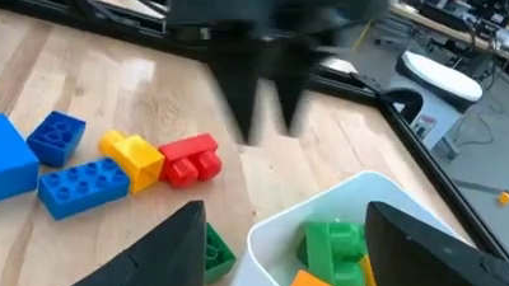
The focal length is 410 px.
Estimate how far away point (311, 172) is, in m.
0.499
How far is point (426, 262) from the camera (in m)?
0.076
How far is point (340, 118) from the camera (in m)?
0.651
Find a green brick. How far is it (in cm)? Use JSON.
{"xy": [220, 259], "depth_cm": 33.0}
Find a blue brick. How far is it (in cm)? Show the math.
Location: (79, 188)
Opposite edges: (41, 200), (123, 173)
Span in the image = sqrt((123 - 41)^2 + (200 - 173)^2) = 86 px
Actual span: about 6.5 cm
Depth = focal length * actual span / span in the image = 410 * 6.5 / 86 = 31.0 cm
